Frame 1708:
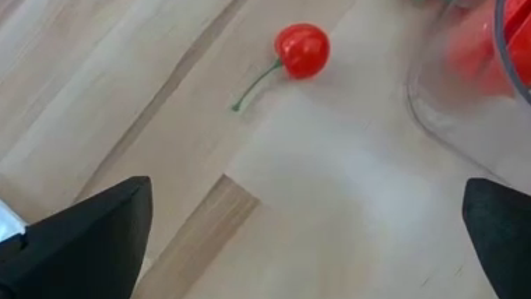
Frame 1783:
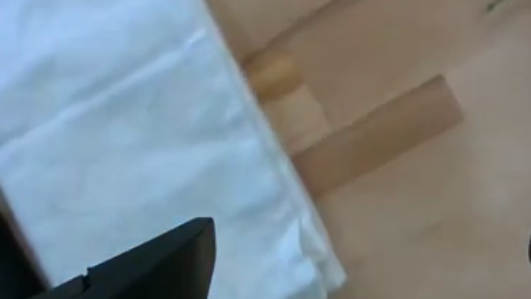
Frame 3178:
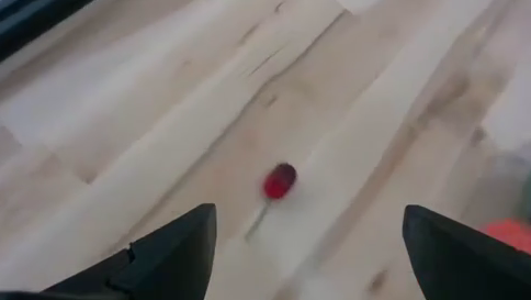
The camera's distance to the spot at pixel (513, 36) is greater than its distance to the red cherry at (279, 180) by 3.6 inches.
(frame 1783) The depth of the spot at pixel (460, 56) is 7.2 inches.
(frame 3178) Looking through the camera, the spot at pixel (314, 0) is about 11.3 inches away.
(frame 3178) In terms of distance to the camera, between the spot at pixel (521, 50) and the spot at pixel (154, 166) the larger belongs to the spot at pixel (521, 50).
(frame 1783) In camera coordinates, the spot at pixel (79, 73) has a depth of 8.1 inches.
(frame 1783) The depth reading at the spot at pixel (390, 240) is 7.6 inches.
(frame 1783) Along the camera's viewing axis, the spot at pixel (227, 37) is 8.0 inches out.
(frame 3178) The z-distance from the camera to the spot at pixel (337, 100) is 10.5 inches.
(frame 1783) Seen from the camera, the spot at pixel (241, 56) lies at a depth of 7.9 inches.
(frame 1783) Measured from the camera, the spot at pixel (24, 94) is 8.3 inches away.
